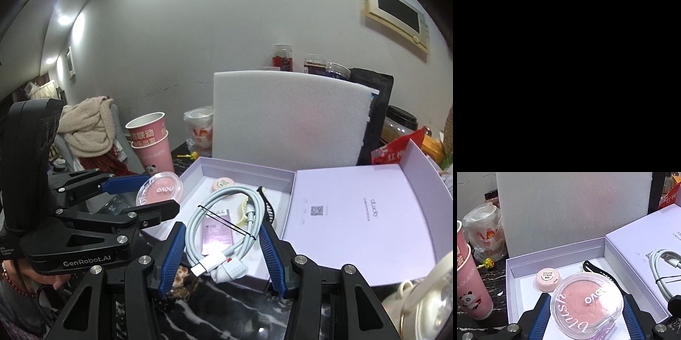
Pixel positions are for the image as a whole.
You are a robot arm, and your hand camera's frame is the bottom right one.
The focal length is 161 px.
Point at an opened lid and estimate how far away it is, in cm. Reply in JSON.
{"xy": [677, 246], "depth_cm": 27.6}
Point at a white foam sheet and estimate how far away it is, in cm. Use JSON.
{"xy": [575, 199], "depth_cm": 31.8}
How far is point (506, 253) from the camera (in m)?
0.394
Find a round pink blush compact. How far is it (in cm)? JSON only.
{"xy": [588, 310], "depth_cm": 11.3}
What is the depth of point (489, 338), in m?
0.068
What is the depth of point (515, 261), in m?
0.304
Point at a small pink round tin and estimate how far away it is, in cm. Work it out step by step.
Position in the image: (547, 279)
Opposite edges: (539, 289), (555, 269)
Size in the image = sqrt((555 - 539)^2 + (289 - 269)^2) = 26 px
Actual size ≈ 5.2 cm
Distance = focal length * actual size / size in the image = 161 * 5.2 / 26 = 32.2 cm
